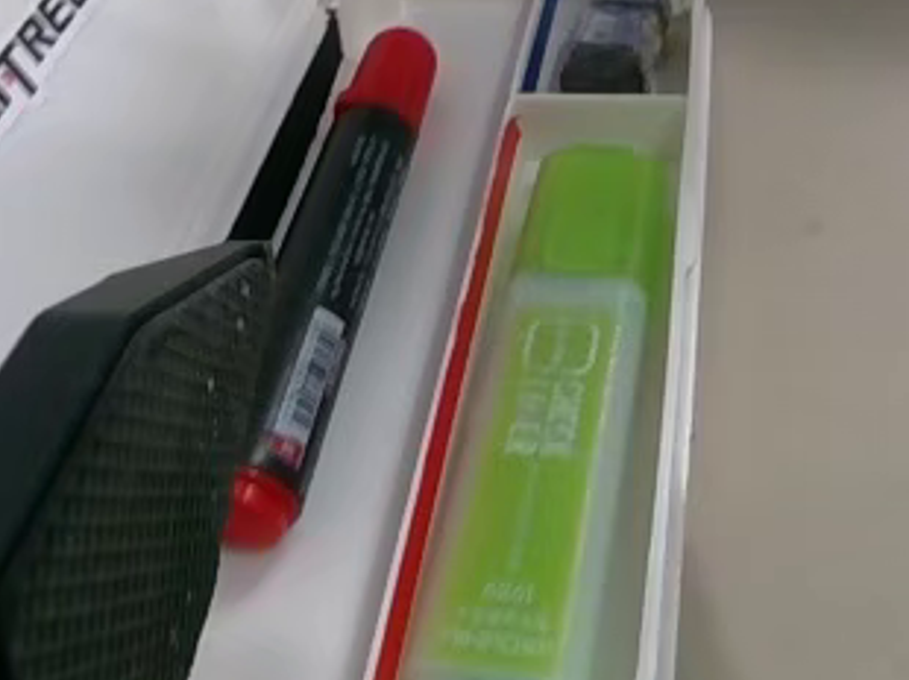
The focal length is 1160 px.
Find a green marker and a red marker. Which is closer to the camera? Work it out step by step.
Green marker: at (505, 634), depth: about 16.5 cm
Red marker: at (341, 221), depth: about 22.2 cm
Compare the depths: 16.5 < 22.2
Answer: green marker
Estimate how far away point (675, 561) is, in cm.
18.0
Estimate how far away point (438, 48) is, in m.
0.279
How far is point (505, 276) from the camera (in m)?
0.220
